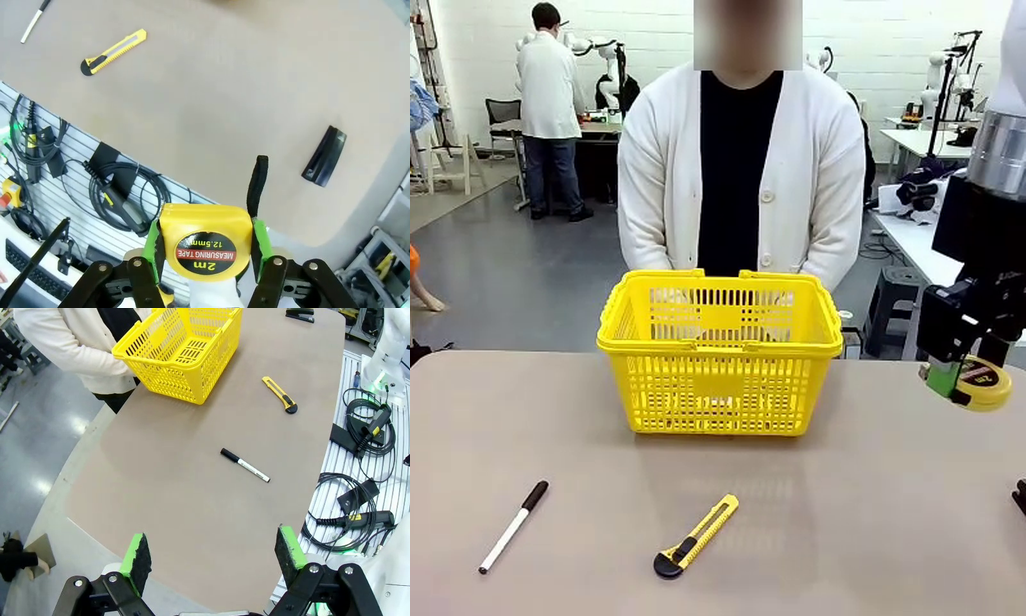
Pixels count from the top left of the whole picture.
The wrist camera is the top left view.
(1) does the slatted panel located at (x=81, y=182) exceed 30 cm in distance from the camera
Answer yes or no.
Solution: yes
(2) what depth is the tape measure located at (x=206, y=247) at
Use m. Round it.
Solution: around 0.13 m
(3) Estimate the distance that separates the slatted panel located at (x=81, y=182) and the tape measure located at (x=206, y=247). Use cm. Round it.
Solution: around 62 cm
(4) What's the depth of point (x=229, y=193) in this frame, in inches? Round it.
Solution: around 18 in
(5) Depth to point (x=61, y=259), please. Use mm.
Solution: around 642 mm
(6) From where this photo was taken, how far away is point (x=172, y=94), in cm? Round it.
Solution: around 41 cm
